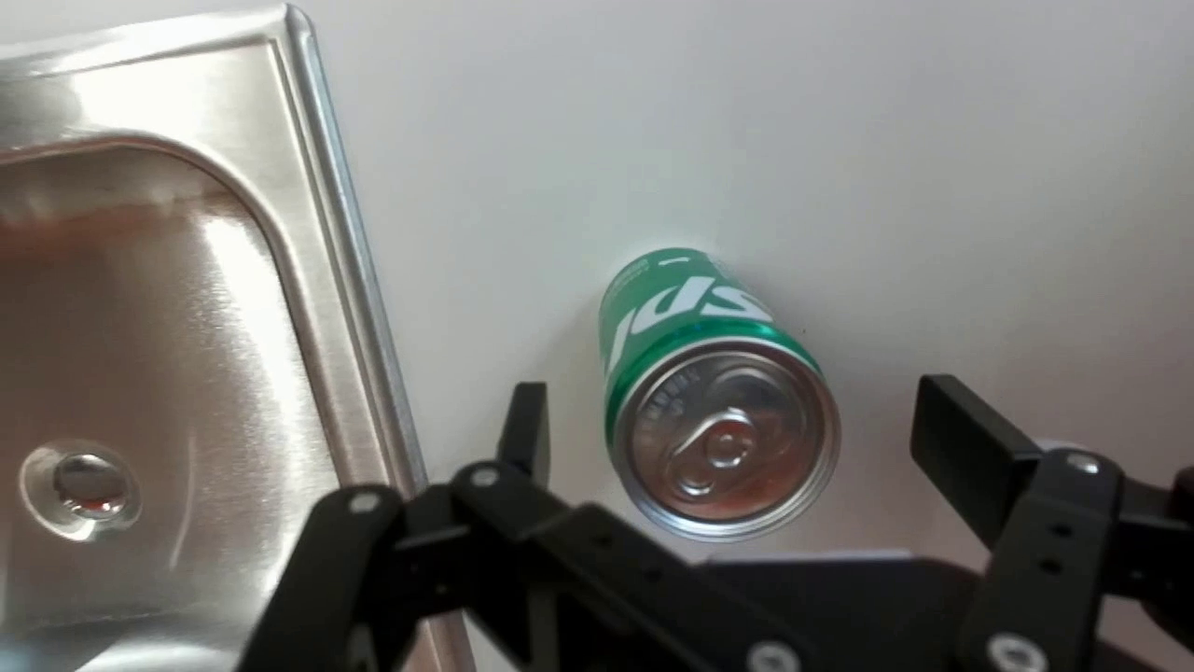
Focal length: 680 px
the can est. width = 2.2 inches
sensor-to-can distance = 6.9 inches
